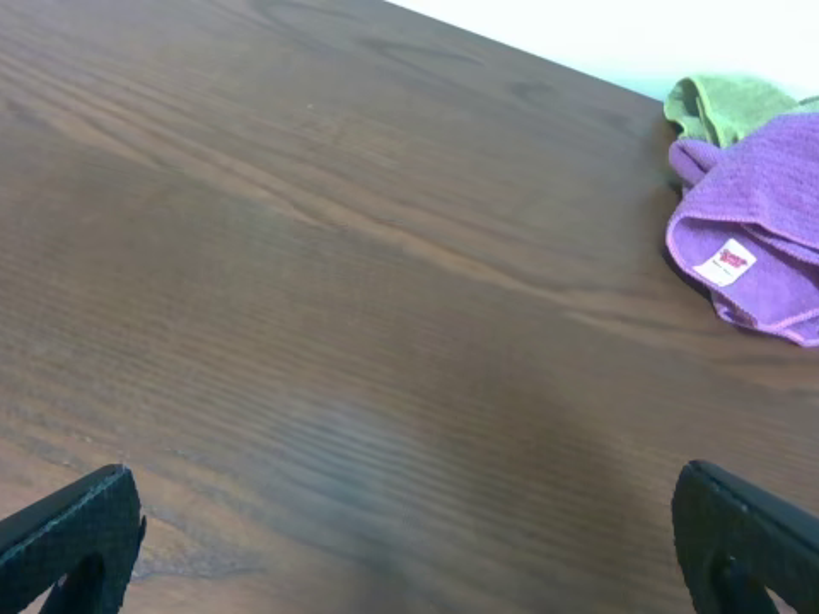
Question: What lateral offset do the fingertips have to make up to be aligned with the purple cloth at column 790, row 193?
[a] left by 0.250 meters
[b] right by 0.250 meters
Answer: [b] right by 0.250 meters

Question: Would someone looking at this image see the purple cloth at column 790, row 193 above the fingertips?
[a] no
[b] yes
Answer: [b] yes

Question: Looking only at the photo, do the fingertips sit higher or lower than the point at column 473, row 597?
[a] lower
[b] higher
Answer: [b] higher

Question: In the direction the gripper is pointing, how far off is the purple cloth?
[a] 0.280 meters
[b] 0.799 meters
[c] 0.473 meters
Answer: [a] 0.280 meters

